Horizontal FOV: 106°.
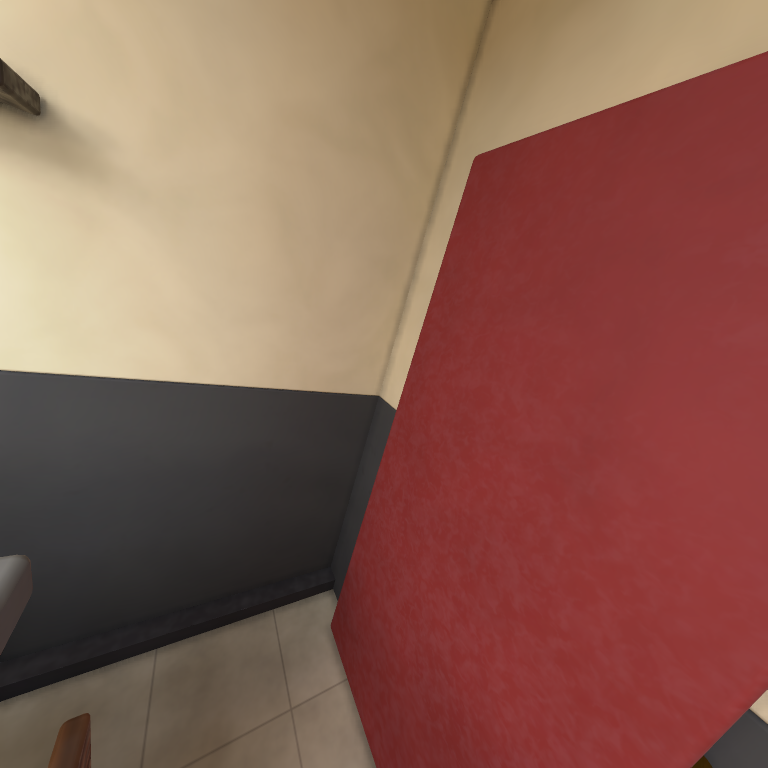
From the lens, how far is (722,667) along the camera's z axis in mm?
439

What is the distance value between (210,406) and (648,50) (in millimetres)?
1591

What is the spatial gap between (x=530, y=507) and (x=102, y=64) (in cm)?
149.7

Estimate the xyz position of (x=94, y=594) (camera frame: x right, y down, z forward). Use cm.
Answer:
(-116.3, 84.5, 114.7)

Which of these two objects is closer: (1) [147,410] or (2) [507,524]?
(2) [507,524]

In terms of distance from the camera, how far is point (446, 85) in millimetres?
1087

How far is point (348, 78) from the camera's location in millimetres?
934

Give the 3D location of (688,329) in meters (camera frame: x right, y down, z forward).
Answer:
(0.531, -0.095, 0.498)

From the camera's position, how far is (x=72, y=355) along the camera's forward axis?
85.5 cm

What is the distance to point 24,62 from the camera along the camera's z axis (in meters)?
0.639

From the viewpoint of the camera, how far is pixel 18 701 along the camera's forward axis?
41.23 inches

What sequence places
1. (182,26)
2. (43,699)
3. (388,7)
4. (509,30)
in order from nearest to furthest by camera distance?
1. (182,26)
2. (388,7)
3. (509,30)
4. (43,699)

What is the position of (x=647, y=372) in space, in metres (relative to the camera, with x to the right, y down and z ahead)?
(0.497, -0.022, 0.539)

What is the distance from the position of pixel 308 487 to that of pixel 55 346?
3.523 feet

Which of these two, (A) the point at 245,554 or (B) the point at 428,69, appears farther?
(A) the point at 245,554

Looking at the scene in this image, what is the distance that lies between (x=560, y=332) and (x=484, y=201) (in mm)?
512

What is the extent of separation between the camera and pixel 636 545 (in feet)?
1.747

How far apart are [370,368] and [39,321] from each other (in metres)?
1.080

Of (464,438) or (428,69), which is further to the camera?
(428,69)

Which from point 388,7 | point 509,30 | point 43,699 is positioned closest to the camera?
point 388,7

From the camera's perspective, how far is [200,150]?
2.715 ft

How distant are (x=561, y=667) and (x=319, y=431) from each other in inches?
43.47

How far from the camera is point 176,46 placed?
2.414ft
